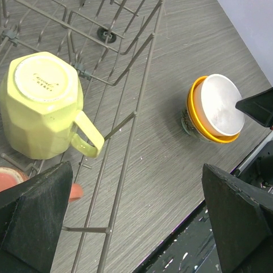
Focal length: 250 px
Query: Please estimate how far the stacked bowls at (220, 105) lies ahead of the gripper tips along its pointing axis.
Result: The stacked bowls at (220, 105): 23.1 centimeters.
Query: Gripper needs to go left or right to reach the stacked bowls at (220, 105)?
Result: Pretty sure it's right.
